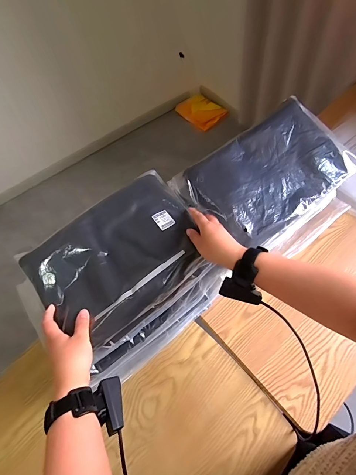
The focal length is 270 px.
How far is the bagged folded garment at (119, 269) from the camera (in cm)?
50.3
